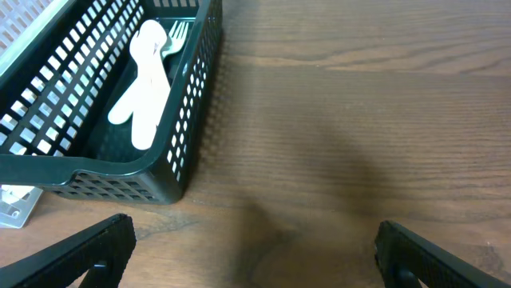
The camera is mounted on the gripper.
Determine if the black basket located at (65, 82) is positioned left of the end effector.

yep

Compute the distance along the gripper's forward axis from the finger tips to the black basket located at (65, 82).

149 mm

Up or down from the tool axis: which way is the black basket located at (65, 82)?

up

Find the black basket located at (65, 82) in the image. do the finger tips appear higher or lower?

lower

